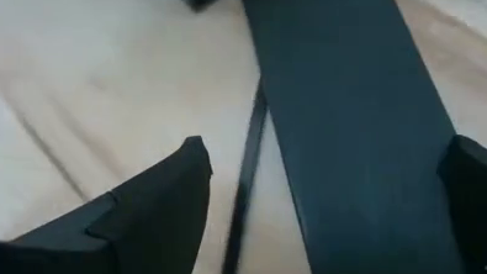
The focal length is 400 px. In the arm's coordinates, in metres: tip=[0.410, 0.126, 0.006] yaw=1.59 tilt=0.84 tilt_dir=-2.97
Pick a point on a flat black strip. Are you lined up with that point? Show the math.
Flat black strip: pixel (344, 103)
Where the gripper would land, going straight down: (338, 162)
Gap right in the image ~ 0.002 m
Gap up in the image ~ 0.019 m
Image right, in the arm's axes = (cos(yaw), sin(yaw)) = (cos(1.59), sin(1.59)) = (-0.019, 1.000)
Image up, in the arm's axes = (-sin(yaw), cos(yaw)) = (-1.000, -0.019)
Move = gap right * image right + gap up * image up = 0.002 * (-0.019, 1.000) + 0.019 * (-1.000, -0.019) = (-0.019, 0.002) m
New position = tip + move = (0.410, 0.126) + (-0.019, 0.002) = (0.391, 0.128) m
Distance to move = sqrt((-0.019)**2 + 0.002**2) = 0.019 m
Lined up (within 0.02 m)? 0.019 < 0.02, so yes
